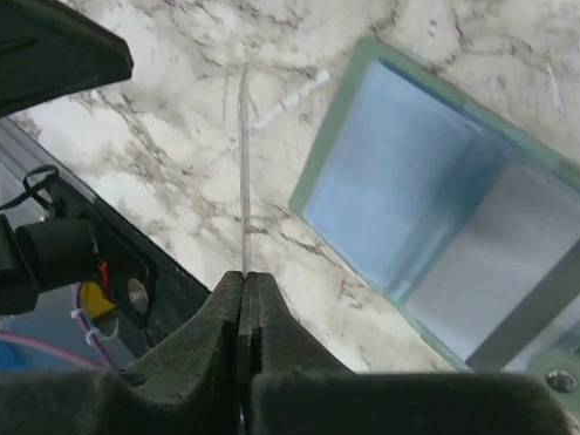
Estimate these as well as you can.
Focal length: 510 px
Which one's further back, pixel 404,233 or pixel 55,250?
pixel 55,250
Which one's further back, pixel 218,102 or pixel 273,300?
pixel 218,102
Which one's further back, pixel 265,292 or pixel 559,46?
pixel 559,46
